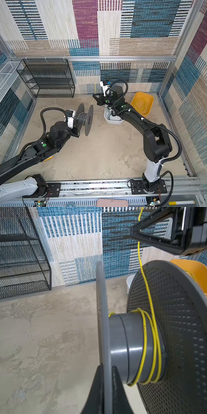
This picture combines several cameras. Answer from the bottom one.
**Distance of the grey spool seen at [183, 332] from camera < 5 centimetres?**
Nope

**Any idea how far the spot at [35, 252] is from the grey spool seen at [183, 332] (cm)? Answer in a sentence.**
The distance of the spot at [35, 252] from the grey spool seen at [183, 332] is about 50.9 centimetres.

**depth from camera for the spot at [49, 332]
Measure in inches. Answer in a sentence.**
The spot at [49, 332] sits 15.7 inches from the camera.

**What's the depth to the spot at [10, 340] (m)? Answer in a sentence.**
In this image, the depth of the spot at [10, 340] is roughly 0.387 metres.

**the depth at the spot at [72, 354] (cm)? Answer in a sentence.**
Seen from the camera, the spot at [72, 354] lies at a depth of 35.1 centimetres.

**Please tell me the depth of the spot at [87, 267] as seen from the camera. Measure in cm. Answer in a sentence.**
The depth of the spot at [87, 267] is 55.0 centimetres.

